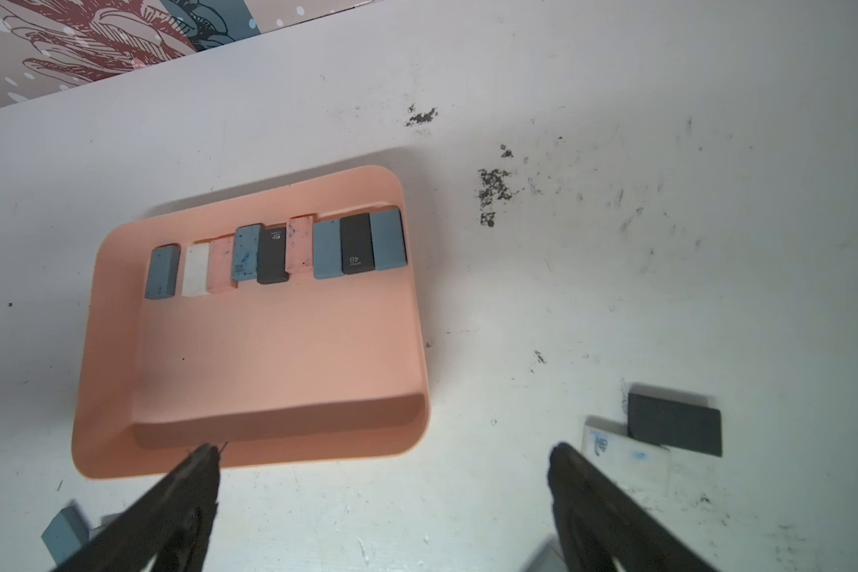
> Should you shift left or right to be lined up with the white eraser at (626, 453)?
Right.
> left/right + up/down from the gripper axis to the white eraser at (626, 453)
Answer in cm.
Right 14.5 cm, down 9.4 cm.
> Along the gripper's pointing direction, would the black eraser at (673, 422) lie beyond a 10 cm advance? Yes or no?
No.
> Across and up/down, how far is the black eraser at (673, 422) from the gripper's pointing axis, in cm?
Right 17.3 cm, down 7.7 cm.
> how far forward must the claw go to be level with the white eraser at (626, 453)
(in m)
~0.073 m.
